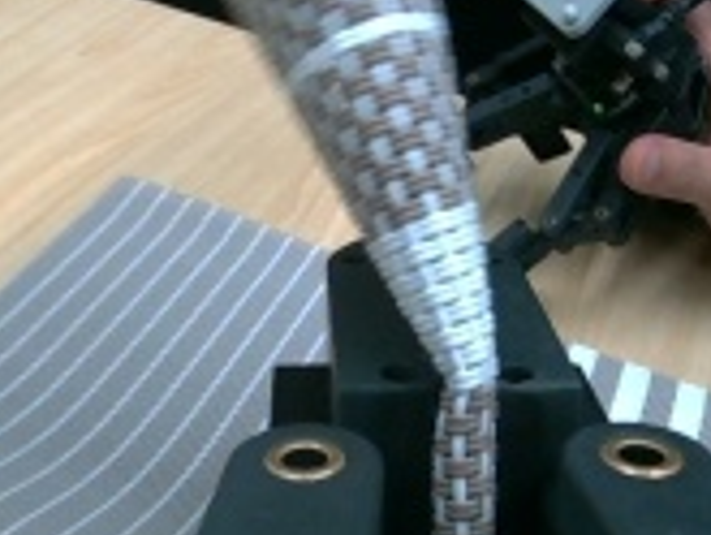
depth at the folded mats seen at <71, 416>: 340 mm
distance between the spot at <32, 45> and the folded mats seen at <71, 416>: 289 mm
the spot at <32, 45> depth: 549 mm
3D dist the spot at <66, 347> to the spot at <36, 446>: 54 mm
range to the spot at <36, 446>: 323 mm
closest between the spot at <174, 485> and the spot at <131, 304>: the spot at <174, 485>
extra camera distance the spot at <286, 243> compared to the spot at <152, 381>: 74 mm
the spot at <66, 347> depth estimate: 368 mm
